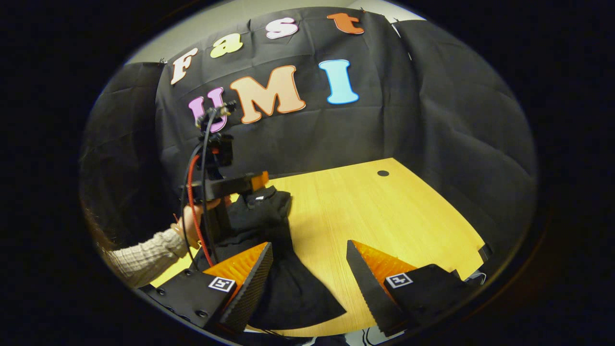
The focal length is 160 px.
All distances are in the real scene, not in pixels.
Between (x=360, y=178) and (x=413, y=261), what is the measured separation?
447 mm

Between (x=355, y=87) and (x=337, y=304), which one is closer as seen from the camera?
(x=337, y=304)

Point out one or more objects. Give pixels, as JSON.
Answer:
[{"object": "sleeve", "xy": [140, 257]}]

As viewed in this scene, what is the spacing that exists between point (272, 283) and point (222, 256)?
0.579ft

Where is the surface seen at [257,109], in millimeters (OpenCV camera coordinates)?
(-228, -437, 665)

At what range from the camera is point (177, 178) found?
83.7 cm

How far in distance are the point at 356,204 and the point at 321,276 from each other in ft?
0.930

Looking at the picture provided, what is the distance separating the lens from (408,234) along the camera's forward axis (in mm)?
330

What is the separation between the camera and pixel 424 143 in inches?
28.58

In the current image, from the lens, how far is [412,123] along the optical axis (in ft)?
2.214

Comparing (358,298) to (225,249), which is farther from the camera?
(225,249)

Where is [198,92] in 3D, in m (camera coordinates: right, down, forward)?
(-0.619, -0.626, 0.597)

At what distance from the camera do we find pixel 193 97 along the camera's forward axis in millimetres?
608

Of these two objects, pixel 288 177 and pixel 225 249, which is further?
pixel 288 177

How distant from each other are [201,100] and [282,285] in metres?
1.028

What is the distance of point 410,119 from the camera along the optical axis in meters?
0.664

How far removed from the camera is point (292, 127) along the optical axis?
70.9 cm

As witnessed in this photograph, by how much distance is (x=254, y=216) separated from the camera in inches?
17.94
